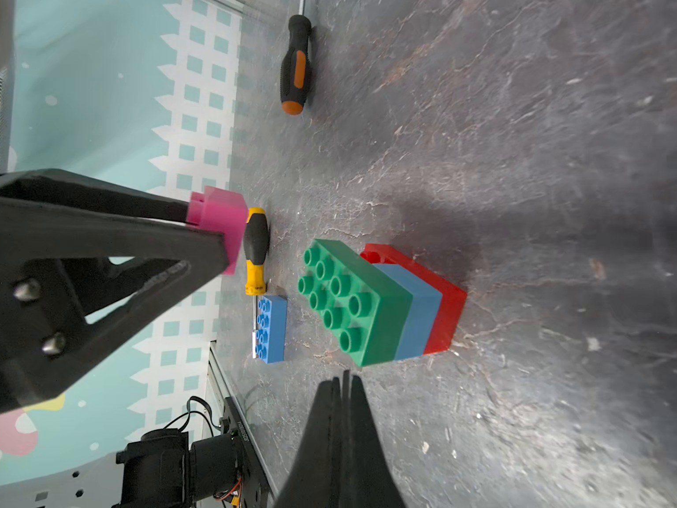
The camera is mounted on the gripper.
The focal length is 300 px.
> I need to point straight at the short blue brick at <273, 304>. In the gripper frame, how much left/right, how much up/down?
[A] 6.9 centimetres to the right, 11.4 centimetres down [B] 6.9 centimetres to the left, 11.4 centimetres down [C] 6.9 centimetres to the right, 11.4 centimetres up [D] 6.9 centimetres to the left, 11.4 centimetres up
B
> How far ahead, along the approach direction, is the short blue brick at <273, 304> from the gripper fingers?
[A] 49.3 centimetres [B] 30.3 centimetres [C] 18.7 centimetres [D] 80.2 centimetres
C
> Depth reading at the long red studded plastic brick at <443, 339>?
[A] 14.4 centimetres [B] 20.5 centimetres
A
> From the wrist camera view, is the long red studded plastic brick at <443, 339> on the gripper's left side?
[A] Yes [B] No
B
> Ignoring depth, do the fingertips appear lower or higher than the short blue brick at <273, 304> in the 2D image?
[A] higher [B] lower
B
